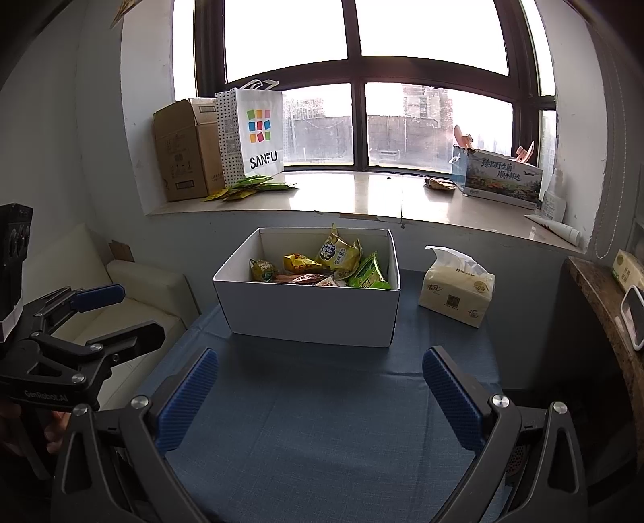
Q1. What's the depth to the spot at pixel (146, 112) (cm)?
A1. 62.6 centimetres

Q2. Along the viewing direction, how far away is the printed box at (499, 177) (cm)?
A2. 59.6 centimetres

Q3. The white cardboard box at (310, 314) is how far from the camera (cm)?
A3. 37.1 centimetres

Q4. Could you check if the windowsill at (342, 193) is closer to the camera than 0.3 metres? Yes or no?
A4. no

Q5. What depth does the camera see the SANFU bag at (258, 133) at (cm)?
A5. 84.7 centimetres

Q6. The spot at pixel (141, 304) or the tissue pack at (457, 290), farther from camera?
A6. the spot at pixel (141, 304)

